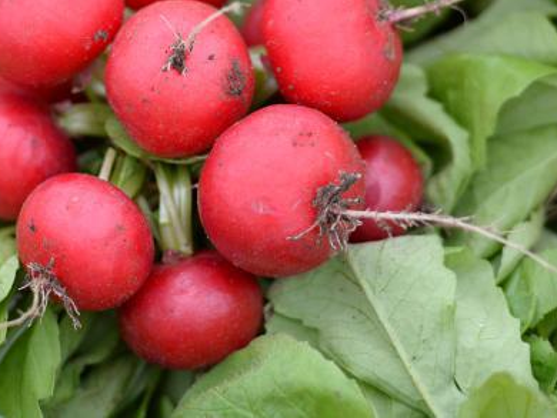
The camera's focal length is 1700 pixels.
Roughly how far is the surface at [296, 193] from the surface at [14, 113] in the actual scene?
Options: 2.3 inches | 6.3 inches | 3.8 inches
2.3 inches

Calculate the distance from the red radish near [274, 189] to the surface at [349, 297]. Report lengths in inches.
1.4 inches

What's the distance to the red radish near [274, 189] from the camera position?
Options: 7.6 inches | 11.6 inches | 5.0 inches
11.6 inches

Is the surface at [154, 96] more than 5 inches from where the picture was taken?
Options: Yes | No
Yes

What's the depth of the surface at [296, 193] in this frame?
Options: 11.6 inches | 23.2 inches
11.6 inches

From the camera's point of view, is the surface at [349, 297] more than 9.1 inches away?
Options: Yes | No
Yes

